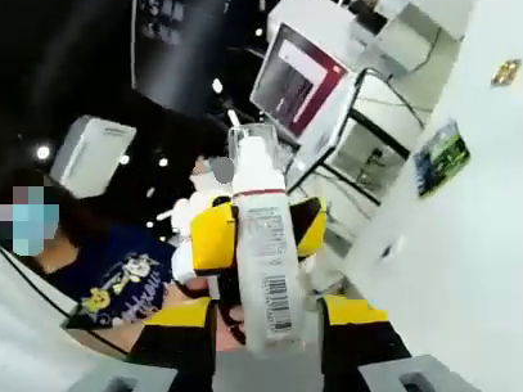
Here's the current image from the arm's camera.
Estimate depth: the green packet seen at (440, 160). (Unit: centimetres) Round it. 40 cm.
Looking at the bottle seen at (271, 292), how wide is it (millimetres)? 25 mm.
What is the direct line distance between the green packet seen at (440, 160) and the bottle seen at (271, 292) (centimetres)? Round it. 43 cm.
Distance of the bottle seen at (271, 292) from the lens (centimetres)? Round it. 11 cm.
